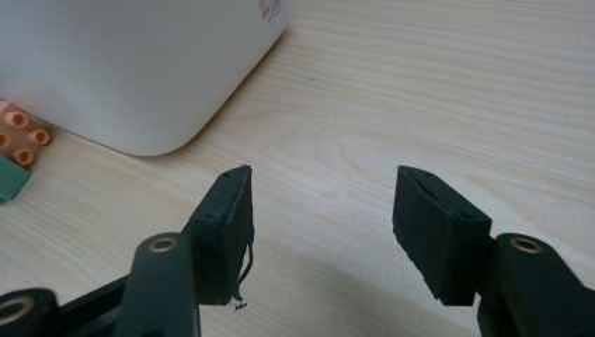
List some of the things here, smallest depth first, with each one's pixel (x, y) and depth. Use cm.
- white plastic container: [126, 76]; 13.3 cm
- orange toy block: [21, 139]; 19.1 cm

